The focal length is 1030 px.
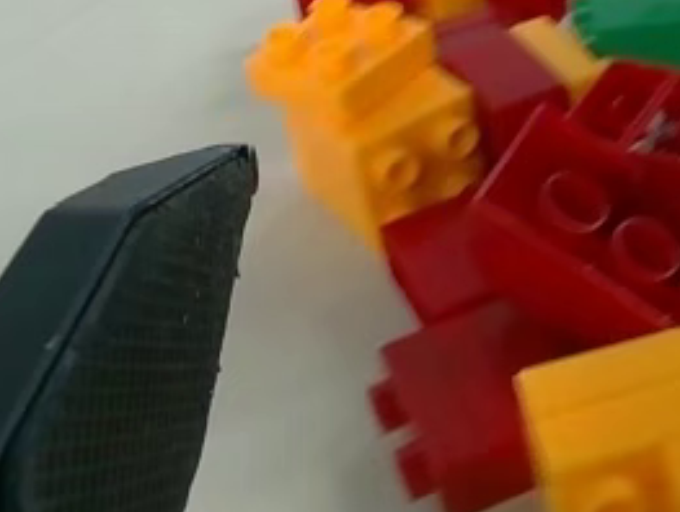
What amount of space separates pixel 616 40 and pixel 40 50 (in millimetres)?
212

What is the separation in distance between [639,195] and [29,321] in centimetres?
13.5

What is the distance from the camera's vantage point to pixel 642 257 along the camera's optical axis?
0.178m

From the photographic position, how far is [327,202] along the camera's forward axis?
25.4 cm

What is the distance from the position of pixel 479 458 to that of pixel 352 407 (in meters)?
0.042

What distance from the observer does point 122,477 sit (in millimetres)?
76

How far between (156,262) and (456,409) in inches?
4.18

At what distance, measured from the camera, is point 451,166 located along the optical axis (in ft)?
0.732

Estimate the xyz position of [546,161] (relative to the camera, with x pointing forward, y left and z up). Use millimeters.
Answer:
(186, -38, 17)

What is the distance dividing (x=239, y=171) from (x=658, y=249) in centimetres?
9.9

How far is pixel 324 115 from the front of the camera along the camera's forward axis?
0.721 feet

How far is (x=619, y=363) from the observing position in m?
0.150

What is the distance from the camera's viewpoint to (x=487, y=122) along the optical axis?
216mm

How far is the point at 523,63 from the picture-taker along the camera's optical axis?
0.733 feet

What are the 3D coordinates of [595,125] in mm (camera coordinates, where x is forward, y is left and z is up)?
(196, -50, 26)

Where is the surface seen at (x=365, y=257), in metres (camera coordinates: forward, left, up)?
(0.243, -0.007, 0.000)

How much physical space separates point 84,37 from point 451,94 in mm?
186

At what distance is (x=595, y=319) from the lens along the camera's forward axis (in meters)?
0.172
